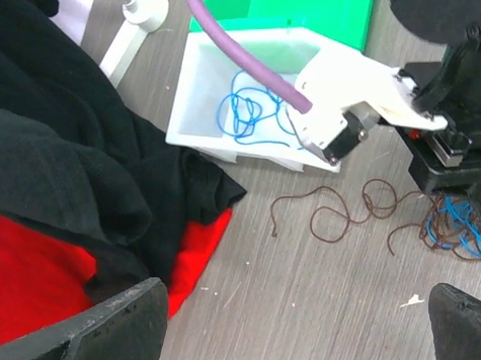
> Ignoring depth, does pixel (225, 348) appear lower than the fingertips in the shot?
yes
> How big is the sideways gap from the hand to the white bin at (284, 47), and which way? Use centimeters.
1.6 cm to the left
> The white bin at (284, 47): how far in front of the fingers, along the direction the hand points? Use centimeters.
approx. 33.3 cm
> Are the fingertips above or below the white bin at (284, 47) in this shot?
below
